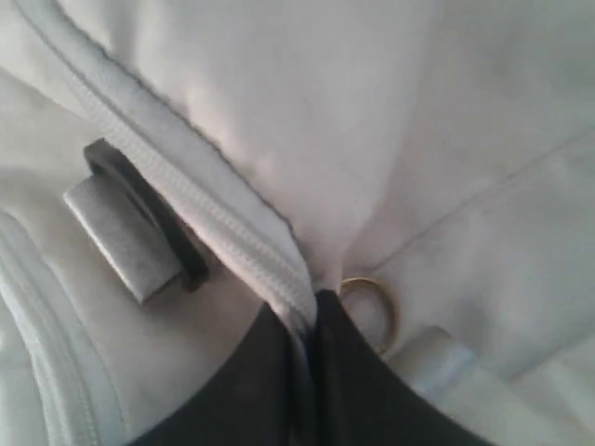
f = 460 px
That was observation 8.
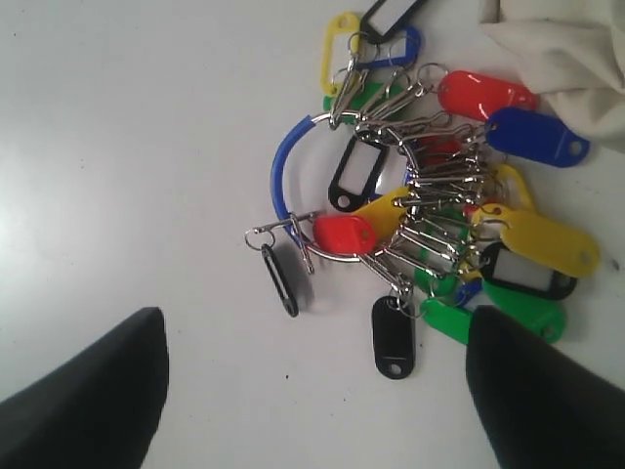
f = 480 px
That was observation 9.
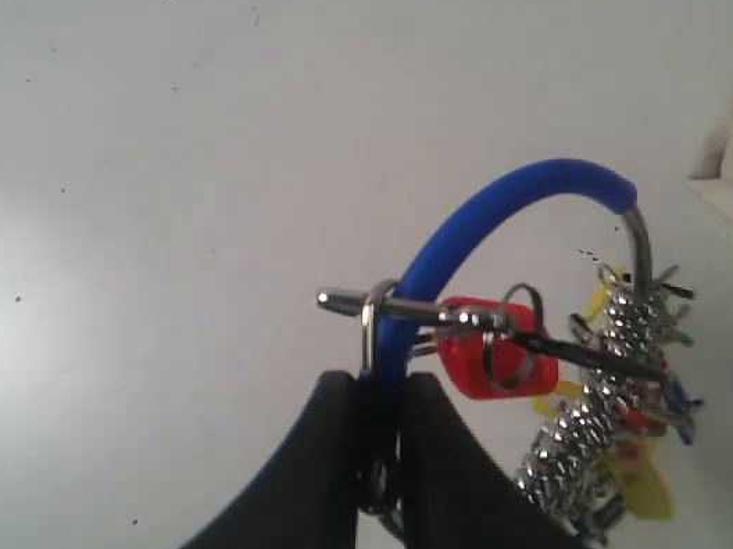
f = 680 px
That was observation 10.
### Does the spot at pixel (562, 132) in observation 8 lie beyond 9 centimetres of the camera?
yes

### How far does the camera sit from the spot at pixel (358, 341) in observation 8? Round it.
about 9 centimetres

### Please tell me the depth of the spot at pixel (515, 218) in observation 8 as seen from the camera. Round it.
about 18 centimetres

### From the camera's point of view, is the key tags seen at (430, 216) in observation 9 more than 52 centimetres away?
no

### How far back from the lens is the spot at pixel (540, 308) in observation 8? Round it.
about 18 centimetres

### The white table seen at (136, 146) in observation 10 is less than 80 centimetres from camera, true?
yes

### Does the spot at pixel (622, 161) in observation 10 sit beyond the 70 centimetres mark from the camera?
no

